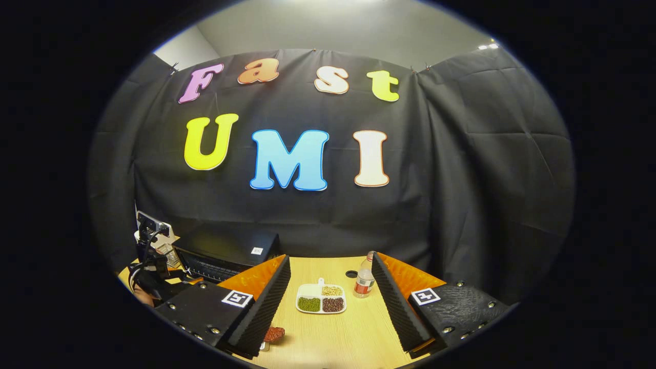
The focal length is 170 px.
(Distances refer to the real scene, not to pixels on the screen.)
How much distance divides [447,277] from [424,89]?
116.1 centimetres

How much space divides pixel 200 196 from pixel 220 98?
1.798 ft

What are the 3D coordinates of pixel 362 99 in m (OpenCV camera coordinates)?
(0.156, -0.473, 0.663)

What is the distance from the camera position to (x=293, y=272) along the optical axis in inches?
21.51

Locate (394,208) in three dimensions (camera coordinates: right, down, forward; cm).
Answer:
(30.3, 10.9, 70.9)

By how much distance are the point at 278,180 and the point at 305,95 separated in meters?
0.45

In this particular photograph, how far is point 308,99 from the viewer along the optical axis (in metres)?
0.63

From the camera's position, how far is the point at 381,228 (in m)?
0.71

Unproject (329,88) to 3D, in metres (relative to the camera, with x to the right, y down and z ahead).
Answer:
(0.004, -0.524, 0.638)

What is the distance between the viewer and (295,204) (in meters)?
0.65

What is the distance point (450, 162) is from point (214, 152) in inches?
42.38

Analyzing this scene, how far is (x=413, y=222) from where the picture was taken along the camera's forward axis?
28.63 inches

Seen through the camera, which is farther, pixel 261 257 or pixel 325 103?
pixel 325 103

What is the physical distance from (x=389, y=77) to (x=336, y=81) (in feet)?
1.08

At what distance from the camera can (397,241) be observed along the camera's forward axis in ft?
2.37

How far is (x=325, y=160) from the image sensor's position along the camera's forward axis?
658 mm

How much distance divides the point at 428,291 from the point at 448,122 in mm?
864

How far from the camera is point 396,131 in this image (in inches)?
27.23

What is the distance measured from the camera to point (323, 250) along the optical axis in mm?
675

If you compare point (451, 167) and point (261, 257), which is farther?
point (451, 167)

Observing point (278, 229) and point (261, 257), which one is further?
point (278, 229)
